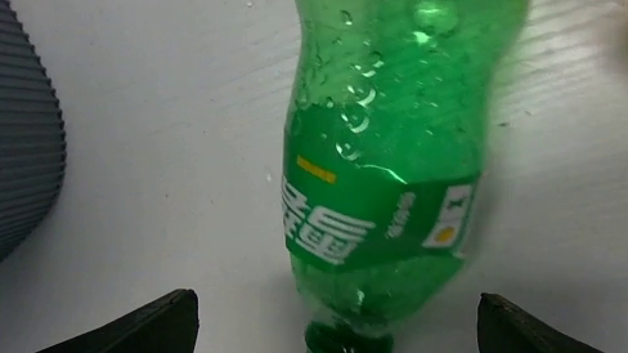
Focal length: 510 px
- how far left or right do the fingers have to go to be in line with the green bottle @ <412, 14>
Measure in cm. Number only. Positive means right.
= 2
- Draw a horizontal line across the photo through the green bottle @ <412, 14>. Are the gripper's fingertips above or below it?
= below
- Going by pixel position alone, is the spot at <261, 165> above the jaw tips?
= yes
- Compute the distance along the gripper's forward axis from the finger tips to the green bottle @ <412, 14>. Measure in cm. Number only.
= 4
